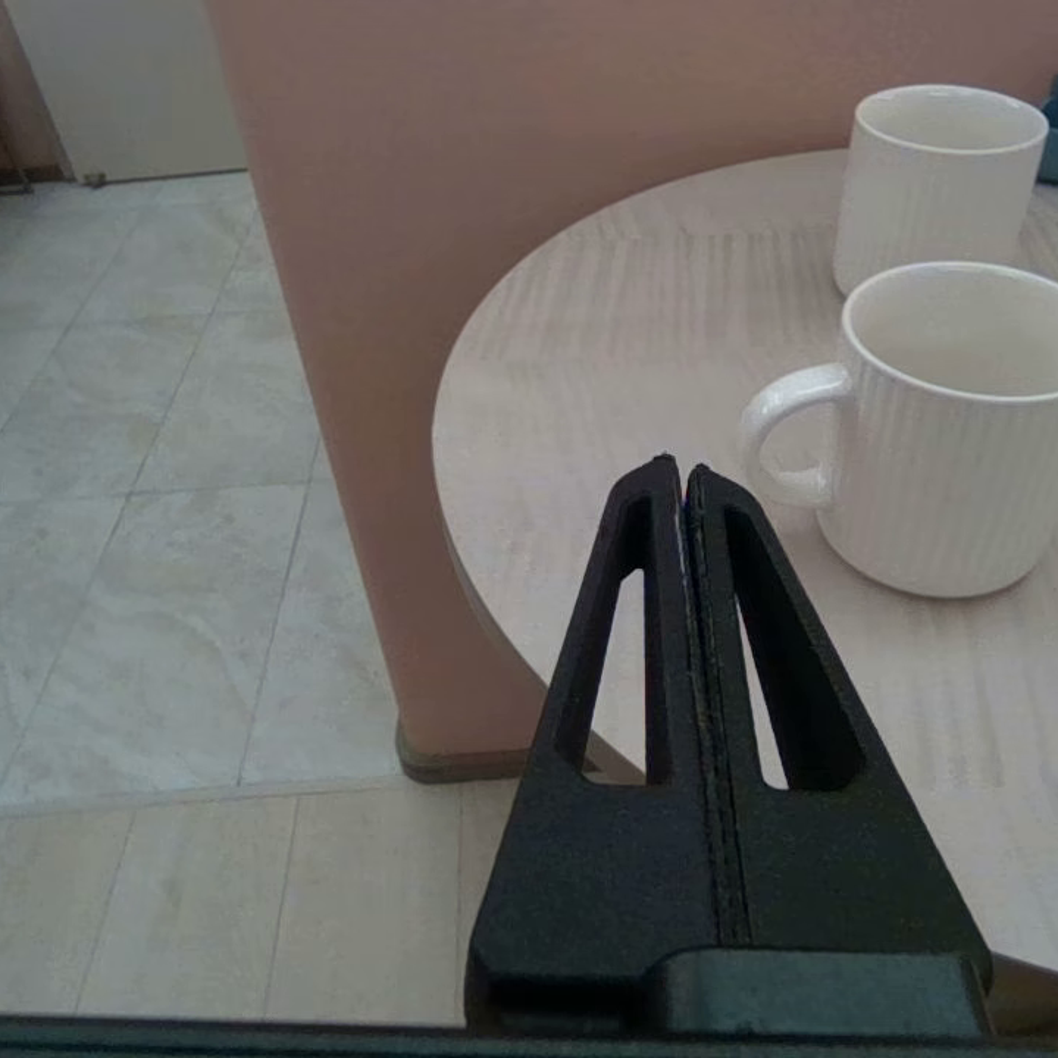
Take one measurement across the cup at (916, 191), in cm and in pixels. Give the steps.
Real size ≈ 8.8 cm
Edges: (843, 182), (1028, 205)
Size in the image = √((1028 - 843)² + (205 - 182)²) = 186 px
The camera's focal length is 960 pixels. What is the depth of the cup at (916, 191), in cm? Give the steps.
Distance = focal length × real size / size in the image = 960 × 8.8 / 186 = 45.4 cm
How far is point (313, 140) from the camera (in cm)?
62.0
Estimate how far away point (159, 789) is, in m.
1.072
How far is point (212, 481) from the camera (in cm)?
142.6
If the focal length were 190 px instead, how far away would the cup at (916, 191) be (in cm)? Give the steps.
Distance = focal length × real size / size in the image = 190 × 8.8 / 186 = 9.0 cm
